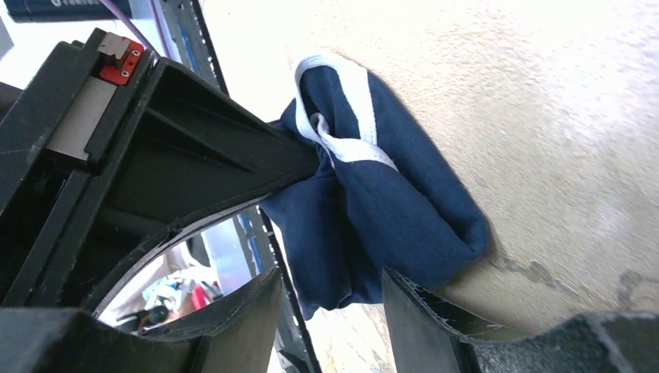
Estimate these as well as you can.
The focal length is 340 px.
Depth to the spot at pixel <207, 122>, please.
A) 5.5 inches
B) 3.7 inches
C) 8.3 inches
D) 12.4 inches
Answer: A)
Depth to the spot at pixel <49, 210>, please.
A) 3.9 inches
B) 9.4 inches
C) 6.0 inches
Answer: A)
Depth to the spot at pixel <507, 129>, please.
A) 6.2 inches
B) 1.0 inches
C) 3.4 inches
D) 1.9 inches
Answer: C)
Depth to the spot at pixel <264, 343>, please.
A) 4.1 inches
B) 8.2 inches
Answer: A)
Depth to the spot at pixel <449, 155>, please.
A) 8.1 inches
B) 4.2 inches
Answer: B)
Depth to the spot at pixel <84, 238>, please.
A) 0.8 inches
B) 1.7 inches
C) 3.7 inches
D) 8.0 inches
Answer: C)
